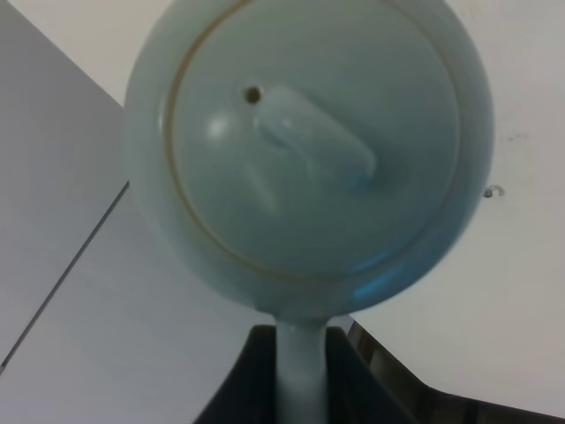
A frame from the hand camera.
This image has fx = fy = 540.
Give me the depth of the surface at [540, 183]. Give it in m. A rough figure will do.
Estimated at 0.26 meters.

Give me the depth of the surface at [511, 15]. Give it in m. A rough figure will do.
Estimated at 0.20 meters.

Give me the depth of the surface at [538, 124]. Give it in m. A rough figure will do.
Estimated at 0.23 meters.

